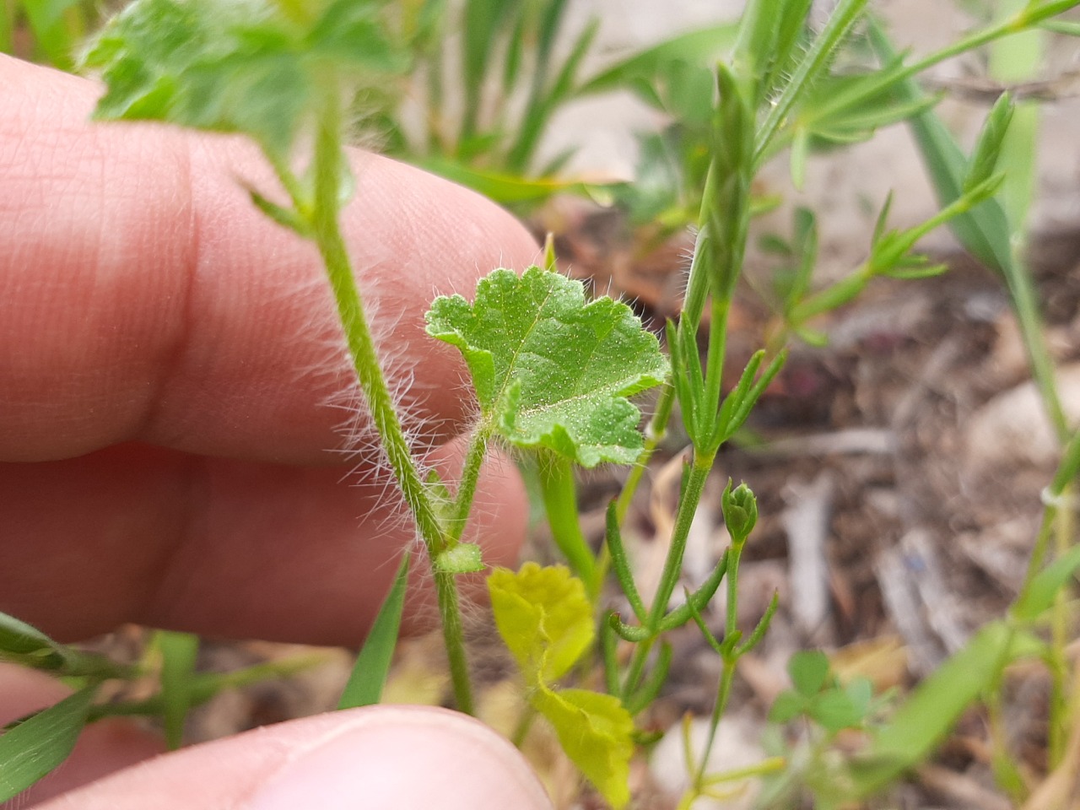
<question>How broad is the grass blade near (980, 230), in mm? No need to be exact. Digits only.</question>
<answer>4</answer>
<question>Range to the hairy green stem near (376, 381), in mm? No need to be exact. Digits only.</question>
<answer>59</answer>
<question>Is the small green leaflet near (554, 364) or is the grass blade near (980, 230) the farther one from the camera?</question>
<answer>grass blade</answer>
